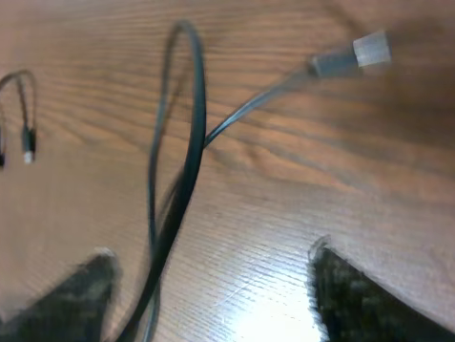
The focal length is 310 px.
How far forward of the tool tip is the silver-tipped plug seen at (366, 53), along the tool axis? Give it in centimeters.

13.5cm

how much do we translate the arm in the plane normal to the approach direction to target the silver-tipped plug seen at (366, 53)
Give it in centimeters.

right: 10.0cm and up: 5.8cm

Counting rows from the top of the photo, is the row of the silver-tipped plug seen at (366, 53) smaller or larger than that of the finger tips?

smaller

